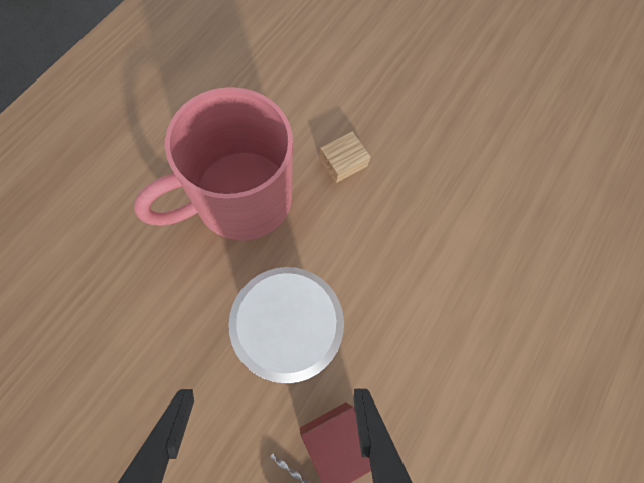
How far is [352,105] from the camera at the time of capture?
0.380 meters

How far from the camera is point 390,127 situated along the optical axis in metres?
0.376

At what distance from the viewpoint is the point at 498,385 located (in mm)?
316

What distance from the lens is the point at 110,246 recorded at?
1.064 ft

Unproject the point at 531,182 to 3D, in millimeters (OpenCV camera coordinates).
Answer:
(186, -52, 370)

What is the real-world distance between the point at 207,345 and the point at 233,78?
0.240m

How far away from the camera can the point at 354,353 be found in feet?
1.031

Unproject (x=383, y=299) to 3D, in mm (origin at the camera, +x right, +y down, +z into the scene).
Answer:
(49, 46, 328)

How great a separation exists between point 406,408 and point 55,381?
25.5cm

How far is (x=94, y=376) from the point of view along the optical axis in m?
0.295

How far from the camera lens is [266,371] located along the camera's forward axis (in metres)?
0.179

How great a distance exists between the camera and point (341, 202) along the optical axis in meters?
0.350

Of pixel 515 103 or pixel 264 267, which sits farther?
pixel 515 103

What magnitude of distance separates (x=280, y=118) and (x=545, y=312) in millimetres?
257

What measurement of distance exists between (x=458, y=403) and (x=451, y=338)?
0.047 meters
